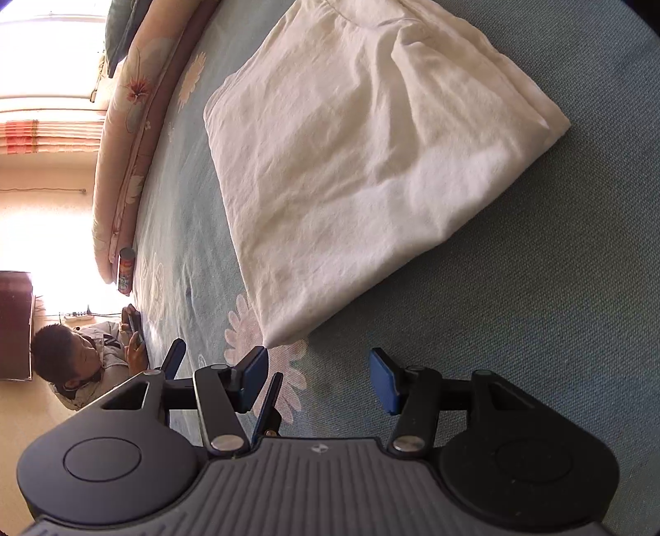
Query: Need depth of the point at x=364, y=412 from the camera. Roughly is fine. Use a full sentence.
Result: The point at x=364, y=412 is at a depth of 18cm.
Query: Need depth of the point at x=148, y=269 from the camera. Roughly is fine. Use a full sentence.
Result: The point at x=148, y=269 is at a depth of 73cm.
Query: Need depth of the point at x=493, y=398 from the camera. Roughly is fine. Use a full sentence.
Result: The point at x=493, y=398 is at a depth of 8cm.
